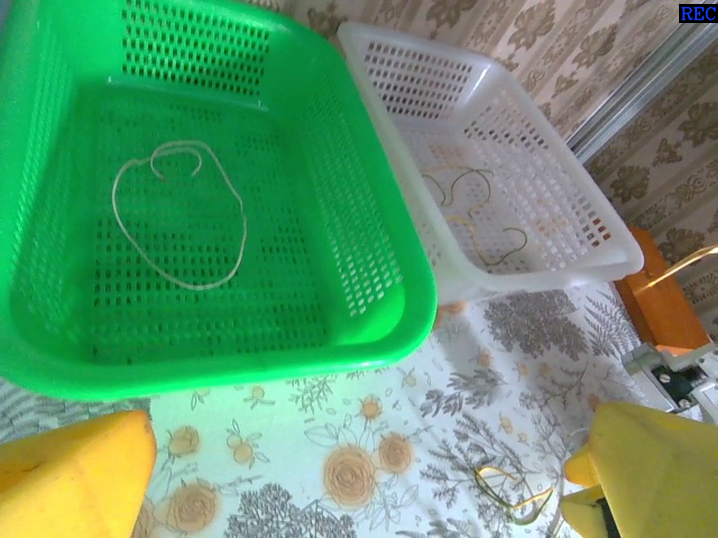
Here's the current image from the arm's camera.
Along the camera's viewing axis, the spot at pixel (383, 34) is 50 cm out.
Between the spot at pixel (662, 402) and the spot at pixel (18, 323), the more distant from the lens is the spot at pixel (662, 402).
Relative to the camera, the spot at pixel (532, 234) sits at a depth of 55 cm.
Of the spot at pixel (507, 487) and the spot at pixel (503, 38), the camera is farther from the spot at pixel (503, 38).
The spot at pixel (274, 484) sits 29 cm from the camera.
